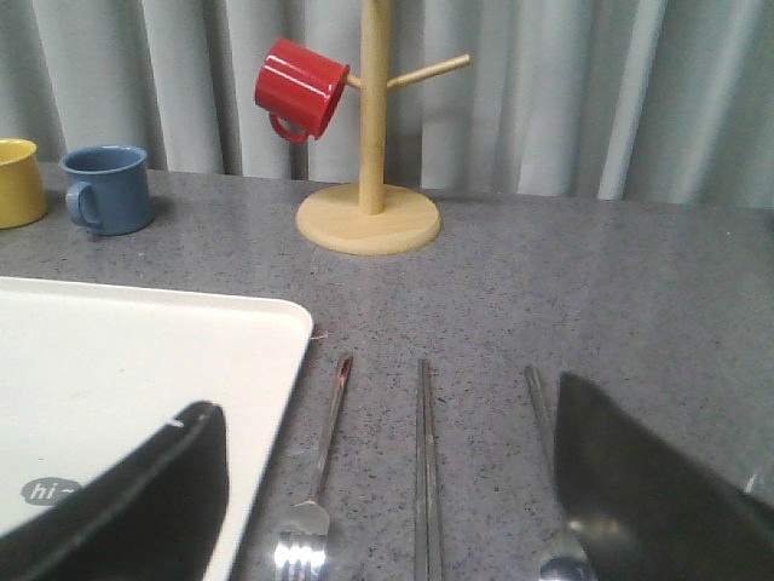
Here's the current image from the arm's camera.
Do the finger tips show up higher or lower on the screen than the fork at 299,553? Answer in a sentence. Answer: The finger tips are higher in the picture.
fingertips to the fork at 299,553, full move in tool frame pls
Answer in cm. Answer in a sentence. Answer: The hand-frame displacement from the fingertips to the fork at 299,553 is 4.5cm left, 16.0cm down and 13.0cm forward.
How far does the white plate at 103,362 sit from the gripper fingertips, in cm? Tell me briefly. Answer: 35.6cm, roughly.
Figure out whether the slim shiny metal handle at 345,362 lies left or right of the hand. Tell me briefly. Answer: Confirmed: left.
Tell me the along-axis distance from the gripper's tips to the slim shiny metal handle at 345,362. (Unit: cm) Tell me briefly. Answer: Around 27.5cm forward.
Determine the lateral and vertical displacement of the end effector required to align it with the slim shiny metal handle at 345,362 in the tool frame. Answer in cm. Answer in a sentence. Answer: You'd move 3.2cm left and 13.4cm down.
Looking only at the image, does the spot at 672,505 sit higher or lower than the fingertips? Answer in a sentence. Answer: In the image, the spot at 672,505 appears lower than the fingertips.
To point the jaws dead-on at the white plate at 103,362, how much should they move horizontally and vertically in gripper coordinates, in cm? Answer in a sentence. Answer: It's 19.8cm left and 12.9cm down in the gripper's frame.
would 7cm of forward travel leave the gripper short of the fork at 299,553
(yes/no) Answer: yes
